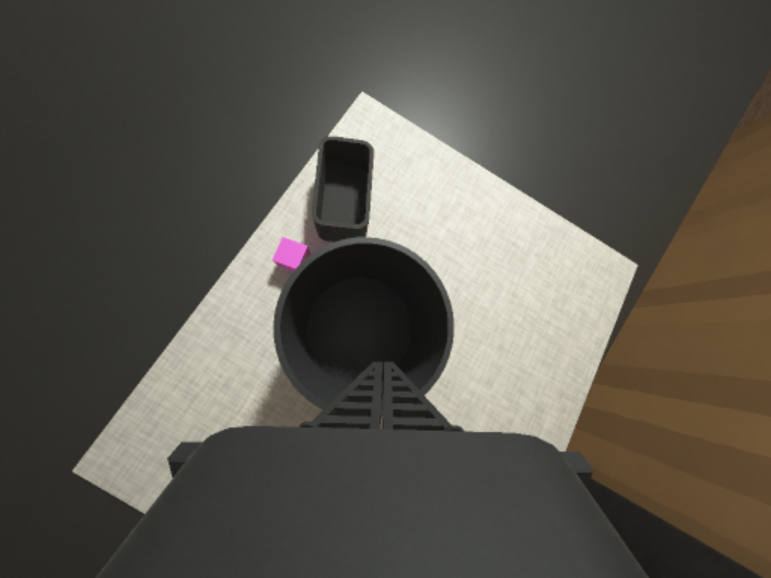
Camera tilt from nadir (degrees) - 12 degrees
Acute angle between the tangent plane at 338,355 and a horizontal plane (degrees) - 0 degrees
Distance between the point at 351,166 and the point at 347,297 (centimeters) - 15.0 centimeters
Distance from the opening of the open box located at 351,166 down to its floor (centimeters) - 4.0 centimeters
